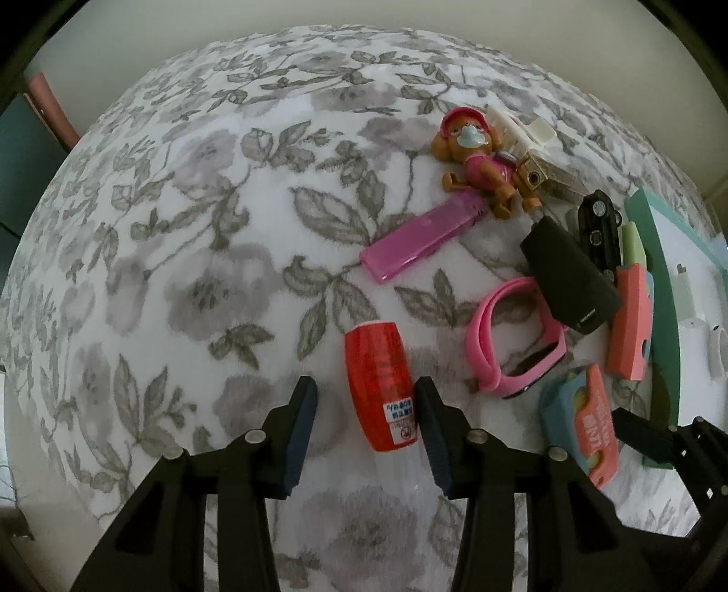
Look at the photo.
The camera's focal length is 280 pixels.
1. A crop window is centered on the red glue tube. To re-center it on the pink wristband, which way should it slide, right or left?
right
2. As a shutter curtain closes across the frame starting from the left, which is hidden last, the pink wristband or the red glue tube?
the pink wristband
